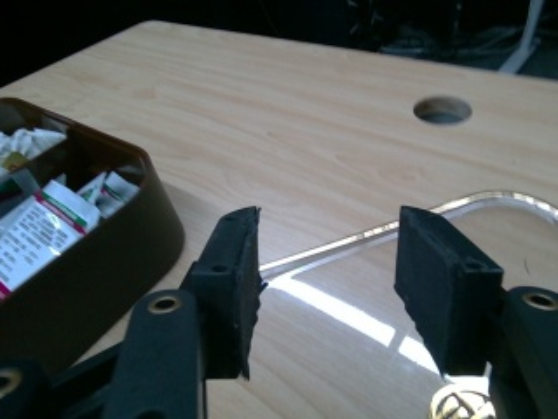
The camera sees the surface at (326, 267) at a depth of 9.2 inches.
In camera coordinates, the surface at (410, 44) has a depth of 74.9 inches.
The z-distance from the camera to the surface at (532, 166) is 10.4 inches.
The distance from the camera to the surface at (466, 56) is 66.9 inches.
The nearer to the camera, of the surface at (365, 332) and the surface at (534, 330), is the surface at (534, 330).
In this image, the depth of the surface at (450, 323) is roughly 2.8 inches.
